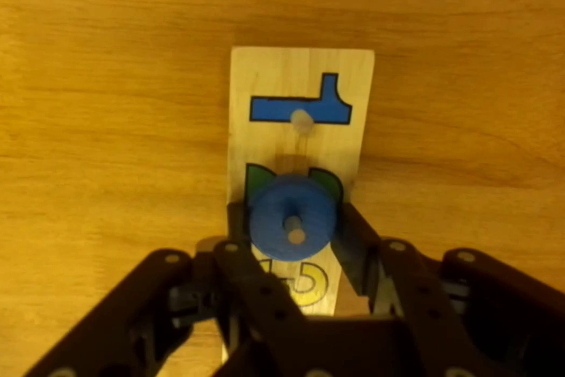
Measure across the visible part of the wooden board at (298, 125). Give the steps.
True span ≈ 5.5 cm
Edges: (229, 124), (364, 127)
Span in pixels = √((364 − 229)² + (127 − 124)²) = 135 px
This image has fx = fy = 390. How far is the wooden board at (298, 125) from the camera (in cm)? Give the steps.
Distance = focal length × true span / span in pixels = 390 × 5.5 / 135 = 15.9 cm
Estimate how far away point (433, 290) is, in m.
0.097
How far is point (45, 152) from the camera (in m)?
0.175
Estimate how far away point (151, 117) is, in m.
0.168
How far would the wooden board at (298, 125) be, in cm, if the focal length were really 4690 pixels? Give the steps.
Distance = focal length × true span / span in pixels = 4690 × 5.5 / 135 = 191.1 cm
